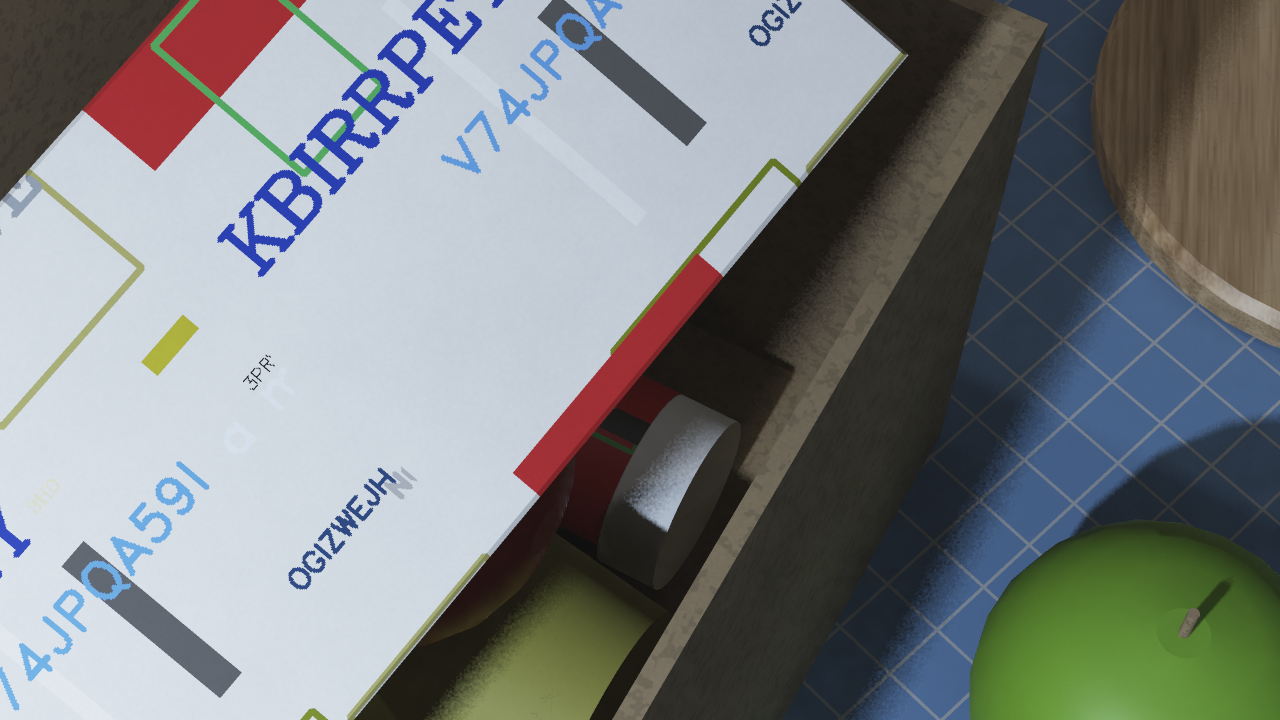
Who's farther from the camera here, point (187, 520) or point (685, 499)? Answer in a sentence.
That's point (685, 499).
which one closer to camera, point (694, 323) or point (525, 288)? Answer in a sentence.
That would be point (525, 288).
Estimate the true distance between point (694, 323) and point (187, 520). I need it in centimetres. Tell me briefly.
27.6 cm
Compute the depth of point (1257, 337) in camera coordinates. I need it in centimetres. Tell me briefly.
About 65.7 cm from the camera.
